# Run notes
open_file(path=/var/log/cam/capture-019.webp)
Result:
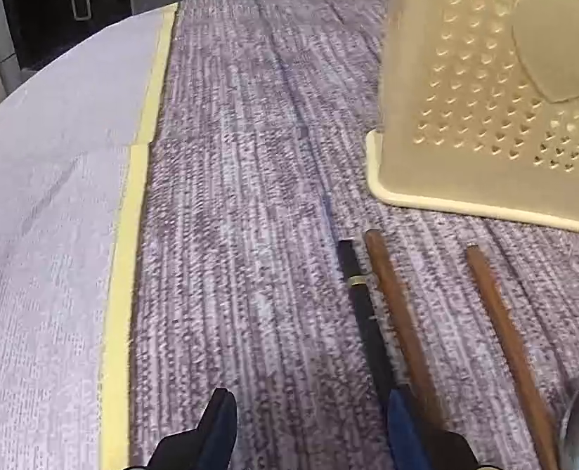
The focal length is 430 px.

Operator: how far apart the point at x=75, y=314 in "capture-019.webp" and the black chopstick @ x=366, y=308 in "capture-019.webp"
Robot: Around 4.5 inches.
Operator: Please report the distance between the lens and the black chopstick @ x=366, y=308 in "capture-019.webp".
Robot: That's 6.3 inches.
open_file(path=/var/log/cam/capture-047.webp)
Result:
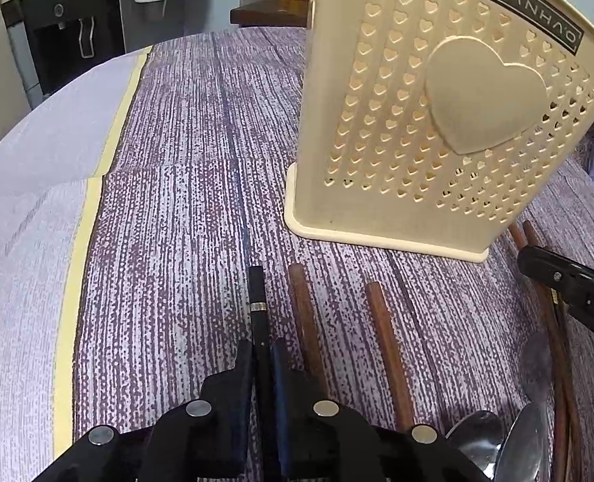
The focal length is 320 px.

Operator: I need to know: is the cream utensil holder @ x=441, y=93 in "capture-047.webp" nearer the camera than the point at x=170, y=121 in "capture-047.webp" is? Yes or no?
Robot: yes
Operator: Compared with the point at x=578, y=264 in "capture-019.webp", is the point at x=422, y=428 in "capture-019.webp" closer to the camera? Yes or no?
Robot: yes
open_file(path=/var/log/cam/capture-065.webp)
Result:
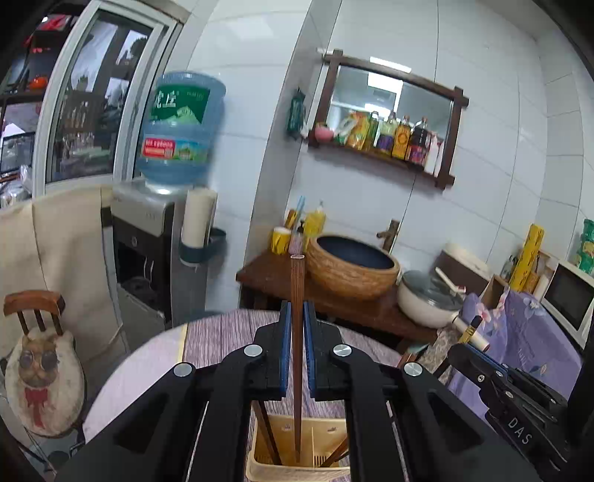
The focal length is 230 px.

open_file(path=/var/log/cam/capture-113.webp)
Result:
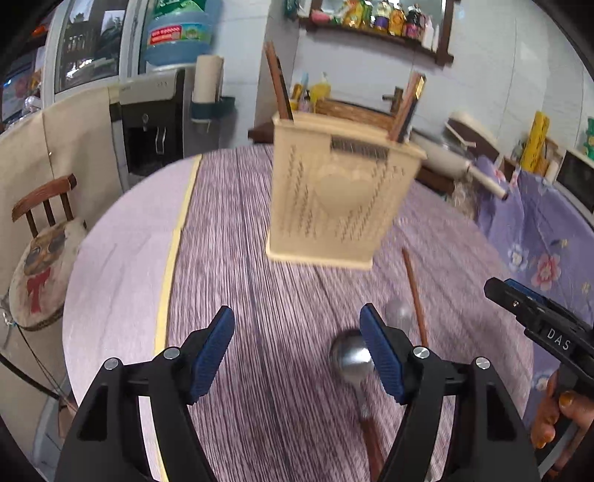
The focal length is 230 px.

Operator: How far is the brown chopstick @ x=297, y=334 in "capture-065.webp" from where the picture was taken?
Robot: Maybe 4.7 inches.
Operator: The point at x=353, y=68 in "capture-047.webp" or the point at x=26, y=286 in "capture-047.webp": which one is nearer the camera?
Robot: The point at x=353, y=68 in "capture-047.webp" is the nearer one.
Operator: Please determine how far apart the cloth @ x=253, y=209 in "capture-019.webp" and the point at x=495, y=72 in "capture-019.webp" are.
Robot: It's about 4.7 inches.
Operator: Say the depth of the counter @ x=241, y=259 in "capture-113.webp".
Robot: It's roughly 10.1 inches from the lens.
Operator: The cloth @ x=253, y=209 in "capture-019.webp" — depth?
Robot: Close to 7.7 inches.
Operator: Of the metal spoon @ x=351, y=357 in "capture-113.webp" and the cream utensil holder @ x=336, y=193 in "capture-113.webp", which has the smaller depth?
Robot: The metal spoon is the nearer one.
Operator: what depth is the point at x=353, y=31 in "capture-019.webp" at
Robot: Roughly 14.2 inches from the viewpoint.
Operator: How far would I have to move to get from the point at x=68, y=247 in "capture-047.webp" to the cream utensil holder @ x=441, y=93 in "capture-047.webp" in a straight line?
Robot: Close to 7.5 inches.
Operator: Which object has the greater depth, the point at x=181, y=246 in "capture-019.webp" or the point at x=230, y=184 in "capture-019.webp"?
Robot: My answer is the point at x=230, y=184 in "capture-019.webp".
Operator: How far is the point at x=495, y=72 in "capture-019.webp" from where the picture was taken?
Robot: 5.6 inches or so.
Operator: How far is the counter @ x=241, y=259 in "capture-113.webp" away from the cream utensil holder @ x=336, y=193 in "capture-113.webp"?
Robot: Close to 5.1 inches.
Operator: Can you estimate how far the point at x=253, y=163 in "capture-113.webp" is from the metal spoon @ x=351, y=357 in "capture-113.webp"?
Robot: Close to 16.9 inches.
